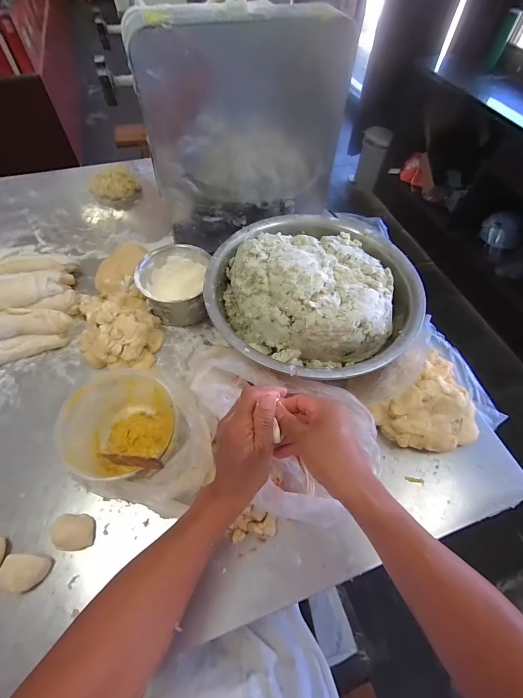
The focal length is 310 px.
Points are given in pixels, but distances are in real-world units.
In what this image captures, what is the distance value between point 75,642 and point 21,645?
226 millimetres

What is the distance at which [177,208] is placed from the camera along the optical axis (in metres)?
0.645

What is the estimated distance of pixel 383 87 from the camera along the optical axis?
218.9 cm

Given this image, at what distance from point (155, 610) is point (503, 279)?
2.345m

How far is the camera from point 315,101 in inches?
22.89

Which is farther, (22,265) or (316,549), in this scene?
(22,265)

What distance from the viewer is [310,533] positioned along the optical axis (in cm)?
46.0

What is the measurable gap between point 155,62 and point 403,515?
0.661m

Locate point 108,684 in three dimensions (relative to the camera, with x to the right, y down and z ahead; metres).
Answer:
(-0.127, 0.278, 0.261)

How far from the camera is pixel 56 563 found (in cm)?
43.5

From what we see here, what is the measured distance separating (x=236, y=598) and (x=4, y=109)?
5.793 feet

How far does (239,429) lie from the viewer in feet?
1.172

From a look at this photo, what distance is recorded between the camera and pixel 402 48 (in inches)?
80.13

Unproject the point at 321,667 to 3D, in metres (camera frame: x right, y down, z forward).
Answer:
(0.089, 0.469, 0.464)

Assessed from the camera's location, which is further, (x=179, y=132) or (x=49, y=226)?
(x=49, y=226)

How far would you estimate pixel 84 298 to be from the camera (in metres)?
0.655

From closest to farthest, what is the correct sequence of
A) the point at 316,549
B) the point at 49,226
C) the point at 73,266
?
the point at 316,549 < the point at 73,266 < the point at 49,226

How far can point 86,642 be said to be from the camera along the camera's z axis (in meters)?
0.269

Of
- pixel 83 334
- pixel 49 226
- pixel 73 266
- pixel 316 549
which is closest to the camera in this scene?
pixel 316 549

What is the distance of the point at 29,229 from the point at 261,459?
2.846 feet

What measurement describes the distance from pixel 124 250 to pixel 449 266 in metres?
2.313

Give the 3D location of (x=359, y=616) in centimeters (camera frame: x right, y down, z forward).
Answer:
(34.8, 94.8, 111.6)

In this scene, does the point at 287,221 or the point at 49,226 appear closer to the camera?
the point at 287,221
